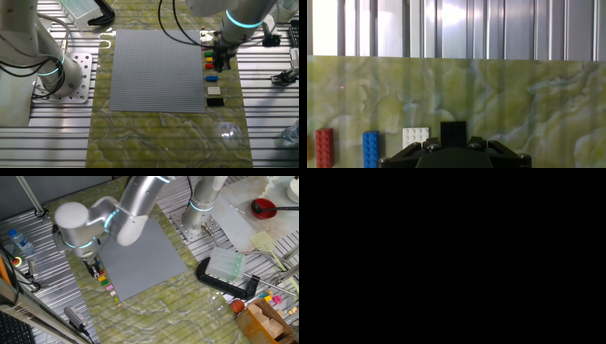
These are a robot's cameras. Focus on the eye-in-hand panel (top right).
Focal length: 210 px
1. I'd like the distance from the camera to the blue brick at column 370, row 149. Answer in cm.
Approx. 25.7 cm
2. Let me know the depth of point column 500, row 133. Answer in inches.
Approx. 10.7 in
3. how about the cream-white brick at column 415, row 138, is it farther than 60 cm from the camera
Nope
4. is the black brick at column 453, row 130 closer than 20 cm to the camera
Nope
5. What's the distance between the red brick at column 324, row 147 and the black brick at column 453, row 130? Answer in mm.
Approx. 155 mm
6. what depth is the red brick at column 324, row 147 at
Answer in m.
Approx. 0.253 m
